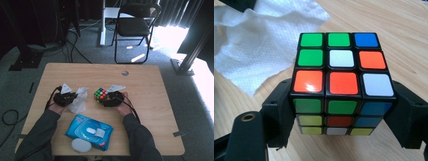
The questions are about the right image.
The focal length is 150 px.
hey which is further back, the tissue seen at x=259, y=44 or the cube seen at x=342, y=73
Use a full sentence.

Given the tissue seen at x=259, y=44 and the cube seen at x=342, y=73, the farther one from the lens is the tissue.

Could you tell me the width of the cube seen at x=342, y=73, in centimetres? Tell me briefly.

The cube seen at x=342, y=73 has a width of 4.8 cm.

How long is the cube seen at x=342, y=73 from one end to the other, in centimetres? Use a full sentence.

From one end to the other, the cube seen at x=342, y=73 is roughly 6.9 cm.

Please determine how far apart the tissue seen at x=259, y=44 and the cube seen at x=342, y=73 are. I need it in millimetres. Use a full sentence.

The distance separating the tissue seen at x=259, y=44 and the cube seen at x=342, y=73 is roughly 154 mm.

